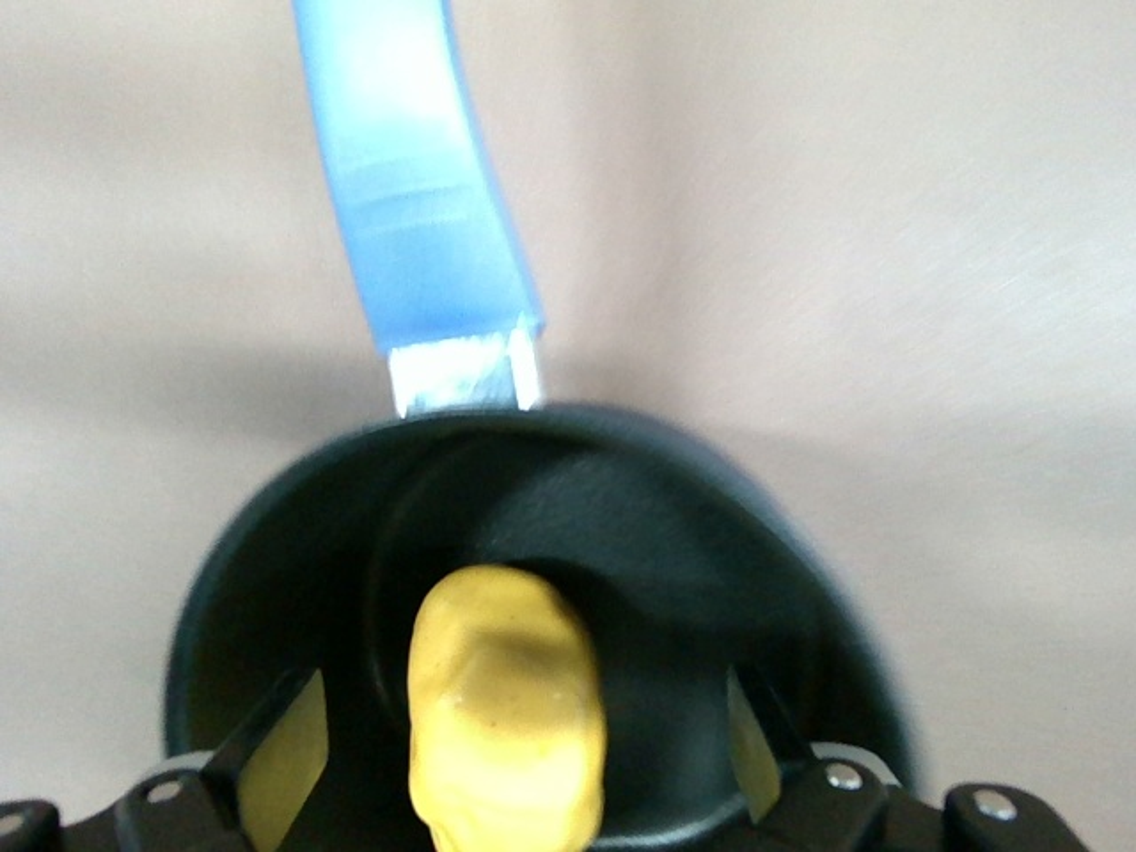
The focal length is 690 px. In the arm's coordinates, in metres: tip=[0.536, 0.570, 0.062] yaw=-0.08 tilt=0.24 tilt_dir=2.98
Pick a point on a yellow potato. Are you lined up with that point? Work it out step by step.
Yellow potato: at (508, 709)
Where the gripper would land: (554, 637)
Offset right in the image ≈ -0.009 m
Offset up in the image ≈ -0.014 m
Image right, in the arm's axes = (cos(yaw), sin(yaw)) = (cos(-0.08), sin(-0.08)) = (0.997, -0.080)
Image up, in the arm's axes = (-sin(yaw), cos(yaw)) = (0.080, 0.997)
Move = offset right · image right + offset up · image up = -0.009 · (0.997, -0.080) + (-0.014) · (0.080, 0.997) = (-0.010, -0.013) m
Target = tip + move = (0.536, 0.570) + (-0.010, -0.013) = (0.526, 0.557) m
Length of the move = √((-0.010)² + (-0.013)²) = 0.016 m
Lined up (within 0.02 m)? 0.016 < 0.02, so yes
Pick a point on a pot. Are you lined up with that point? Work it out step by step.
Pot: at (712, 531)
Where the gripper would land: (554, 637)
Offset right in the image ≈ 0.040 m
Offset up in the image ≈ 0.023 m
Image right, in the arm's axes = (cos(yaw), sin(yaw)) = (cos(-0.08), sin(-0.08)) = (0.997, -0.080)
Image up, in the arm's axes = (-sin(yaw), cos(yaw)) = (0.080, 0.997)
Move = offset right · image right + offset up · image up = 0.040 · (0.997, -0.080) + 0.023 · (0.080, 0.997) = (0.042, 0.020) m
Target = tip + move = (0.536, 0.570) + (0.042, 0.020) = (0.578, 0.590) m
Length of the move = √(0.042² + 0.020²) = 0.047 m
Lined up (within 0.02 m)? 0.047 ≥ 0.02, so no
